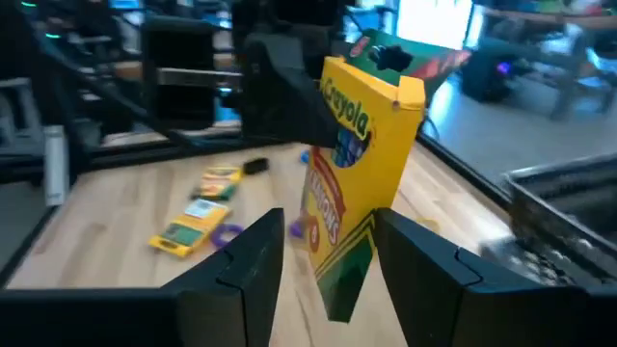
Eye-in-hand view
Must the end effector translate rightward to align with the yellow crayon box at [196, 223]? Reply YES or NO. NO
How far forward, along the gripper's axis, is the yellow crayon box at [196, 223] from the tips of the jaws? The yellow crayon box at [196, 223] lies ahead of the gripper tips, along the gripper axis, by 33.5 centimetres.
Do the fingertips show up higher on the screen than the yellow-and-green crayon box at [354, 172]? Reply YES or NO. NO.
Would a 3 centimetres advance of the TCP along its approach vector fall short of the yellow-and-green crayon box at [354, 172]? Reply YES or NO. NO
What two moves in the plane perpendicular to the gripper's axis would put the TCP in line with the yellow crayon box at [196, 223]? The alignment correction needed for the yellow crayon box at [196, 223] in the tool frame is 18.4 centimetres left and 19.2 centimetres down.
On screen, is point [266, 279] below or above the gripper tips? Point [266, 279] appears below the gripper tips in the photo.
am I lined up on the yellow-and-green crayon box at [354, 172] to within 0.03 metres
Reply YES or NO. YES
